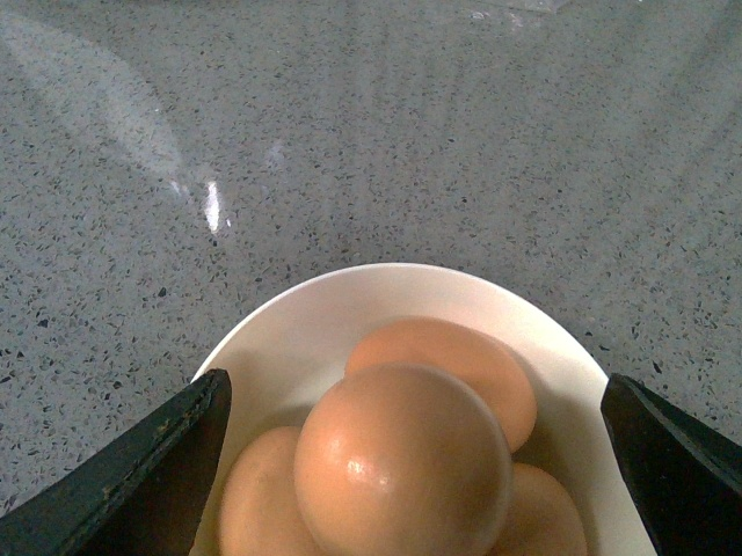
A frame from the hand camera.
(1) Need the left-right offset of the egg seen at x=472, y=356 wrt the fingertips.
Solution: 20 millimeters right
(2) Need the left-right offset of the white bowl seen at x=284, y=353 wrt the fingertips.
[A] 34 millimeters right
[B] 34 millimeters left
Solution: B
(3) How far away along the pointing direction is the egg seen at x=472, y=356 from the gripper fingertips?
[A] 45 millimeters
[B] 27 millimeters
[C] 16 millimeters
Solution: B
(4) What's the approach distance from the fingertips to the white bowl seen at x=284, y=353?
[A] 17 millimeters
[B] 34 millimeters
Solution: B
